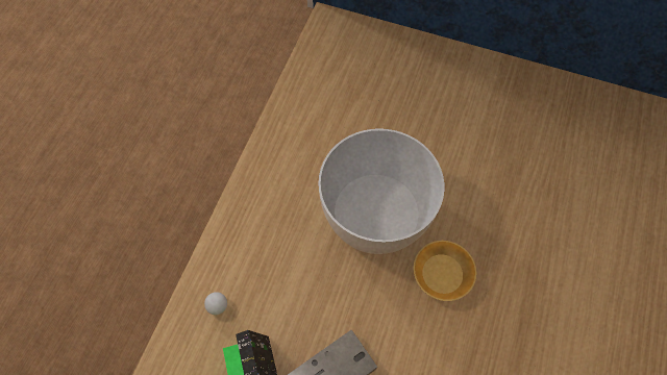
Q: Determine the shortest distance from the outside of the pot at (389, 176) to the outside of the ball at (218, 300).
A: 24.1 centimetres
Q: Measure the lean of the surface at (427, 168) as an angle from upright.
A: 5 deg
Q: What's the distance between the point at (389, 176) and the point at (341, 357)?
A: 39.2 centimetres
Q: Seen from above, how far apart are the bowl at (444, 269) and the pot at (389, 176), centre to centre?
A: 18.2 centimetres
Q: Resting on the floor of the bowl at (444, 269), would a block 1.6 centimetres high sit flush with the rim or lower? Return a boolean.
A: true
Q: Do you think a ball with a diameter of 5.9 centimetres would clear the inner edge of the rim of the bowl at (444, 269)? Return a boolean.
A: true
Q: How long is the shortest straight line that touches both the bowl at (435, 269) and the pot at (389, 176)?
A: 2.1 centimetres
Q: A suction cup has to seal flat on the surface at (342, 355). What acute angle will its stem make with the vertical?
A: 0 deg
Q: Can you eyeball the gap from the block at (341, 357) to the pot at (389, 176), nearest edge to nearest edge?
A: 14.6 centimetres
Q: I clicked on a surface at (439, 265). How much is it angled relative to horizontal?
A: 0 deg
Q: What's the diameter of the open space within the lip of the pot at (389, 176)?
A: 22.4 centimetres
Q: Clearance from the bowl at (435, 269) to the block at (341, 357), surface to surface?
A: 15.3 centimetres
